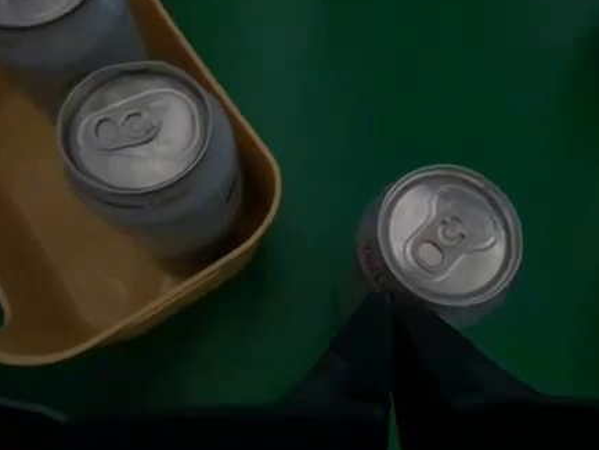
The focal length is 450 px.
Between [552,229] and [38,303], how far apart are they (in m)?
0.326

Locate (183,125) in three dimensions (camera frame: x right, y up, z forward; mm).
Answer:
(-45, 39, 180)

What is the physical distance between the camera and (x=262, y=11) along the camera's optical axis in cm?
35.5

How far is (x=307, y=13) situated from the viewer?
0.357m

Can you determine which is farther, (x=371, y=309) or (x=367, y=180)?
(x=367, y=180)

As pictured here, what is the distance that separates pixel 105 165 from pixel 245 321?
0.137 m

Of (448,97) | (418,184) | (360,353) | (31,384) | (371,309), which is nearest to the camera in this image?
(360,353)

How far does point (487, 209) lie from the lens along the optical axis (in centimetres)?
16.8

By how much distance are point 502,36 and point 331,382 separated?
0.381 meters

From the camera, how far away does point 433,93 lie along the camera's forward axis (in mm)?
337

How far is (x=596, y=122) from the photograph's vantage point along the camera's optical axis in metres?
0.334

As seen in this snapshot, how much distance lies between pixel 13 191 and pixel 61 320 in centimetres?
9.6

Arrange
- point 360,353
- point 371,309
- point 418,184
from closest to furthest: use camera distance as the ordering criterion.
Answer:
point 360,353, point 371,309, point 418,184

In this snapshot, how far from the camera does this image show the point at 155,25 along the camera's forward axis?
259mm

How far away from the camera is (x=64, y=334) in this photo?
0.250 meters

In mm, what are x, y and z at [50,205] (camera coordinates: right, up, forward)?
(-158, 12, 296)

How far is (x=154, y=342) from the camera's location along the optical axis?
10.68 inches

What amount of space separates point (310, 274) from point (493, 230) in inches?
5.59

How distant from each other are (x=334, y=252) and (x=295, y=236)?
0.028 metres

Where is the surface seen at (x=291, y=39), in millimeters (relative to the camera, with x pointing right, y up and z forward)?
(-6, 142, 348)

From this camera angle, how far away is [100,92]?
0.590ft

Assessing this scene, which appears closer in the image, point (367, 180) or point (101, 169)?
point (101, 169)

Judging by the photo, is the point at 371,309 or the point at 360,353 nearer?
the point at 360,353
